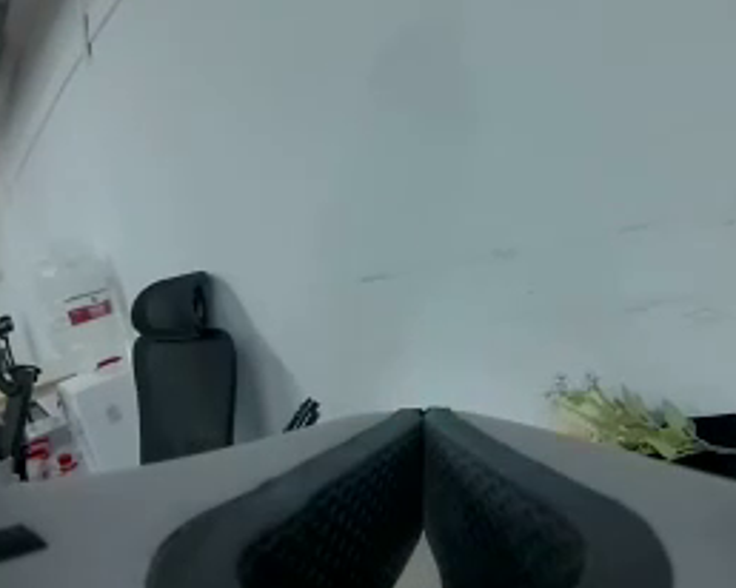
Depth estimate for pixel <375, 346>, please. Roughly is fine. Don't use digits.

eighty-six centimetres

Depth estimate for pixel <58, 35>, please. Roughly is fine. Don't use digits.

one hundred seventy-one centimetres

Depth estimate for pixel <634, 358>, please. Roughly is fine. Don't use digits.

fifty-five centimetres

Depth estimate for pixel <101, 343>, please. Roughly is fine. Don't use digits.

one hundred sixty-three centimetres

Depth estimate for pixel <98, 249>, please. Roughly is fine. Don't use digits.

one hundred seventy-four centimetres

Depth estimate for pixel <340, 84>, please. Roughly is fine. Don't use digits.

seventy-three centimetres

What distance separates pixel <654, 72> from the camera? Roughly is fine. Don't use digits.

forty-two centimetres

